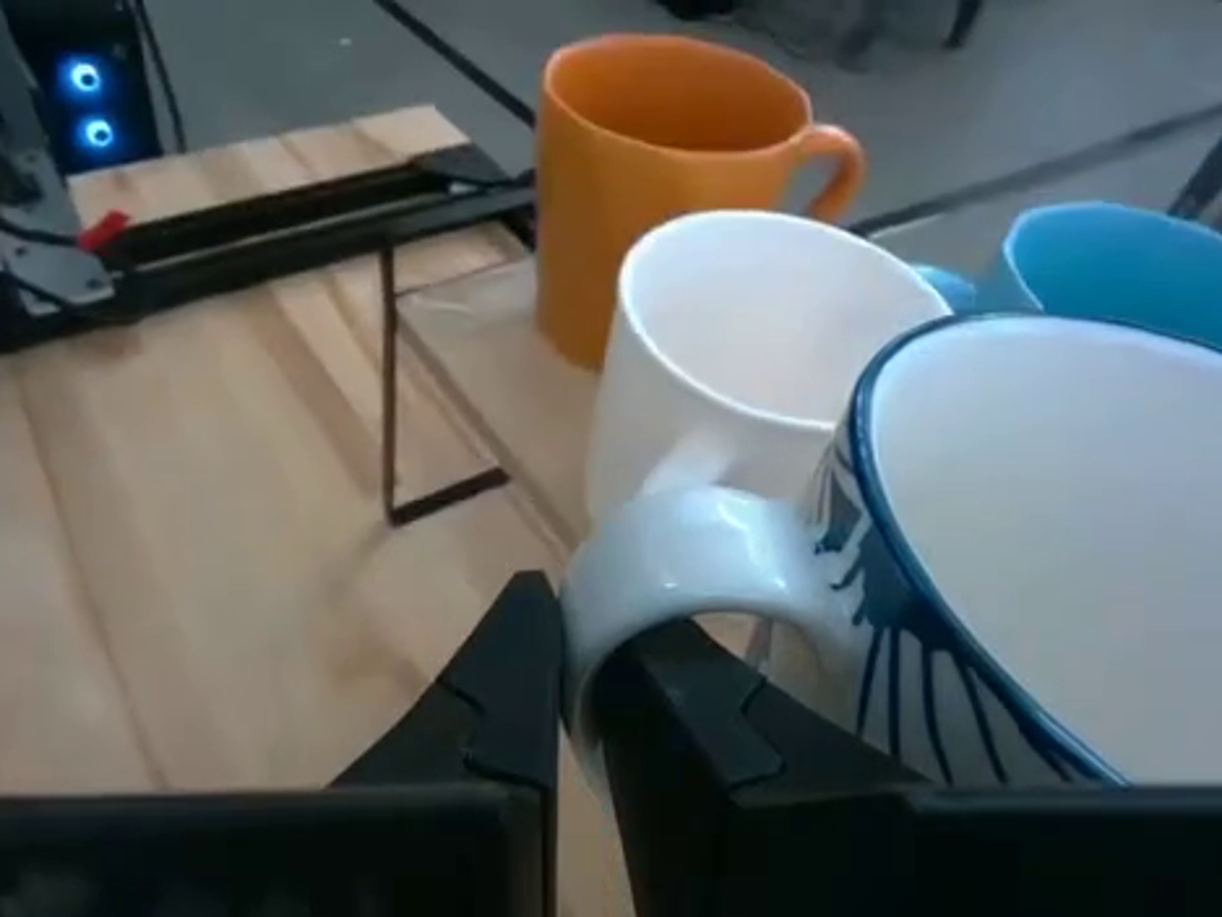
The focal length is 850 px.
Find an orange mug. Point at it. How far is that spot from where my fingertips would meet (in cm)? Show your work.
Where the fingertips would meet: pixel (597, 608), depth ≈ 10.9 cm
Orange mug: pixel (650, 165), depth ≈ 25.0 cm
Forward = object depth − fingertip depth = 25.0 − 10.9 = 14.1 cm
Right of the fingertips ≈ 2.9 cm
Down from the fingertips ≈ -10.6 cm
Total distance = √(forward² + right² + down²) = √(14.1² + 2.9² + (-10.6)²) = 17.9 cm
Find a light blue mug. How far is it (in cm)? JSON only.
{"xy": [1106, 261], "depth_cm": 24.8}
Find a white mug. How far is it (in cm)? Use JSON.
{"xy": [764, 300], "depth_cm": 22.8}
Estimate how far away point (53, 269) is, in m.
0.516
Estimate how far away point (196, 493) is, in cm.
45.2
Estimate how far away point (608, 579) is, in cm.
9.4
